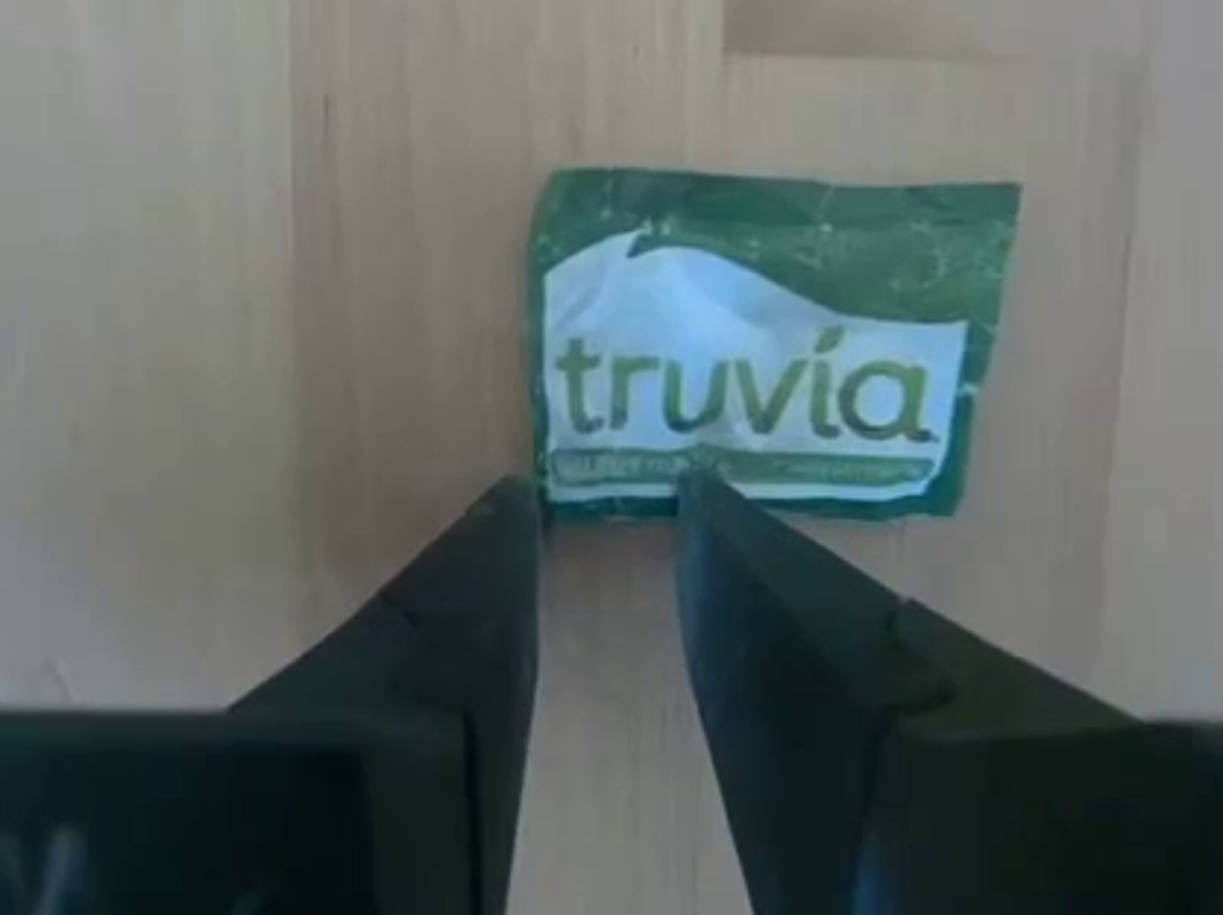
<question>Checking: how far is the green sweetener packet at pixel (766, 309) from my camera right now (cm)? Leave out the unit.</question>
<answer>9.5</answer>
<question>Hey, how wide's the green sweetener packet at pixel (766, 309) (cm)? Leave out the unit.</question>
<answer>3.3</answer>
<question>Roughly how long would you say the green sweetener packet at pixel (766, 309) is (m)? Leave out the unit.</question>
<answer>0.047</answer>
